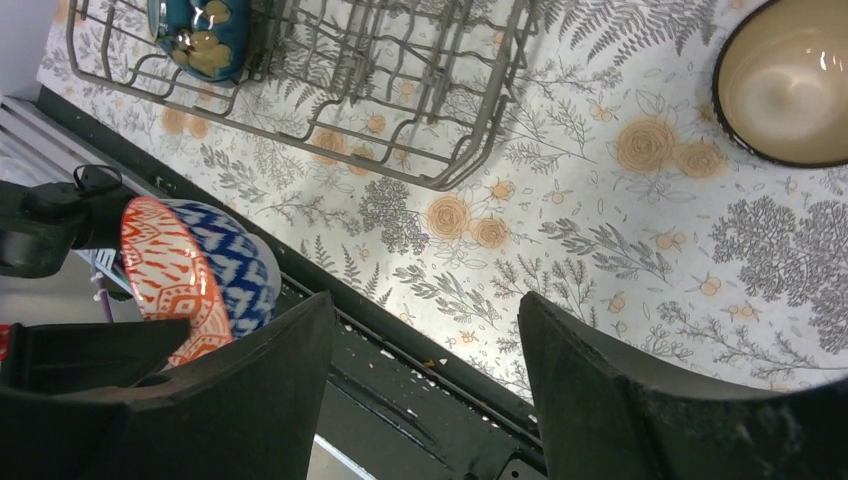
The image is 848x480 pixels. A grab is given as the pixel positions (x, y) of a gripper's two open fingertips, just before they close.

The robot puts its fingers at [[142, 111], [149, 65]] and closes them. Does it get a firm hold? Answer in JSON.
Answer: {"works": true}

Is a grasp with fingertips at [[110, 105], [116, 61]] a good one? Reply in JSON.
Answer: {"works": false, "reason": "off_balance"}

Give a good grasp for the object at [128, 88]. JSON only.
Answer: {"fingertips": [[136, 104], [144, 67]]}

